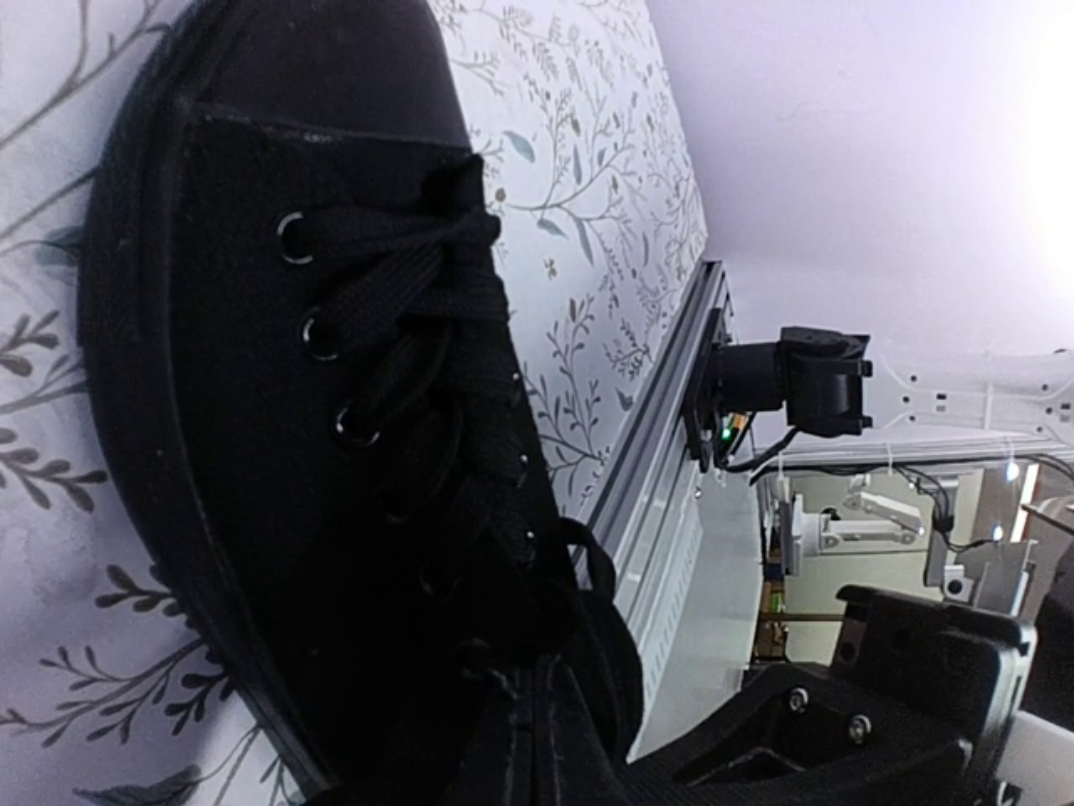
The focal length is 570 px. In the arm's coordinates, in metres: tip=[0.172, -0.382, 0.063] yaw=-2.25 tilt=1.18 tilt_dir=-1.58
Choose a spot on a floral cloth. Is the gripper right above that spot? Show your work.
Floral cloth: pixel (121, 714)
Going straight down, the gripper lands at: (314, 634)
Error right in the image ~ -0.051 m
Error up in the image ~ -0.010 m
Image right, in the arm's axes = (cos(yaw), sin(yaw)) = (cos(-2.25), sin(-2.25)) = (-0.628, -0.778)
Image up, in the arm's axes = (-sin(yaw), cos(yaw)) = (0.778, -0.628)
Move = error right * image right + error up * image up = -0.051 * (-0.628, -0.778) + (-0.010) * (0.778, -0.628) = (0.024, 0.046) m
Goal = tip + move = (0.172, -0.382) + (0.024, 0.046) = (0.196, -0.336) m
Length of the move = sqrt(0.024**2 + 0.046**2) = 0.052 m
Lined up (within 0.02 m)? 0.052 >= 0.02, so no
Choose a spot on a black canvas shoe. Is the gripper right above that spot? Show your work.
Black canvas shoe: pixel (311, 410)
Going straight down, the gripper lands at: (314, 634)
Error right in the image ~ -0.031 m
Error up in the image ~ 0.047 m
Image right, in the arm's axes = (cos(yaw), sin(yaw)) = (cos(-2.25), sin(-2.25)) = (-0.628, -0.778)
Image up, in the arm's axes = (-sin(yaw), cos(yaw)) = (0.778, -0.628)
Move = error right * image right + error up * image up = -0.031 * (-0.628, -0.778) + 0.047 * (0.778, -0.628) = (0.056, -0.005) m
Goal = tip + move = (0.172, -0.382) + (0.056, -0.005) = (0.228, -0.387) m
Length of the move = sqrt(0.056**2 + (-0.005)**2) = 0.056 m
Lined up (within 0.02 m)? 0.056 >= 0.02, so no
